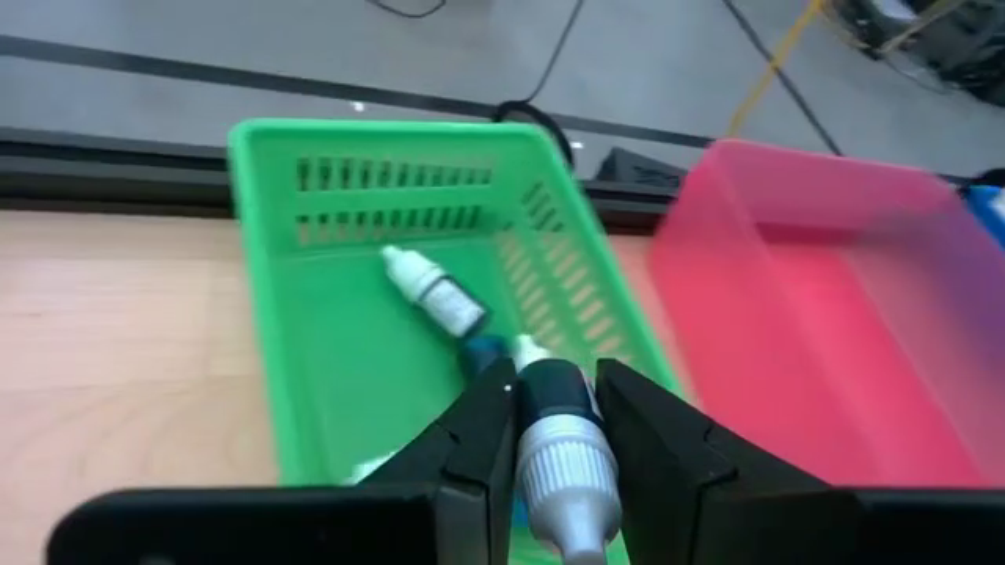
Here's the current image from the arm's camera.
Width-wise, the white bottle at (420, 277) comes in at 16 millimetres.
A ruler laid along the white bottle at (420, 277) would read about 50 millimetres.
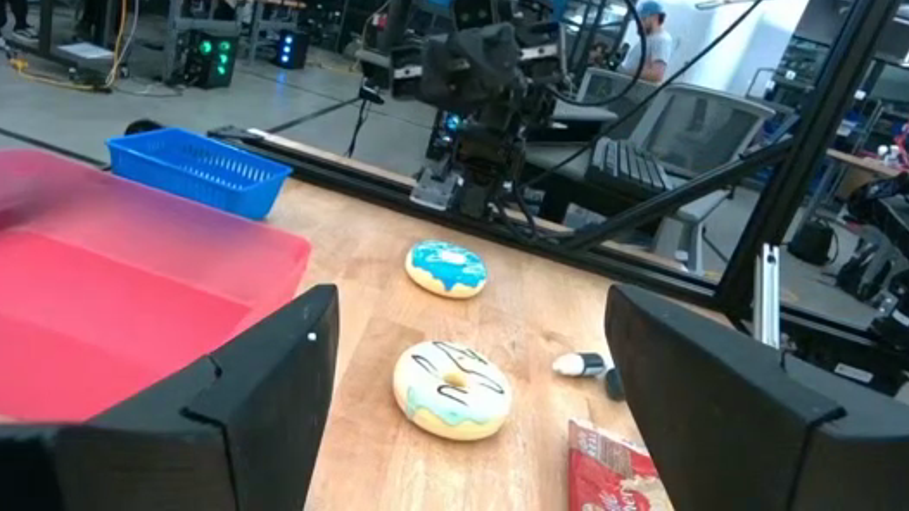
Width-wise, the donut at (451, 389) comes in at 79 millimetres.
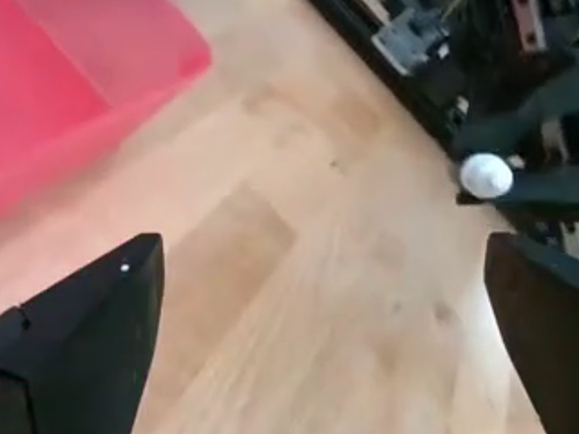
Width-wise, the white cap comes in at 21 millimetres.
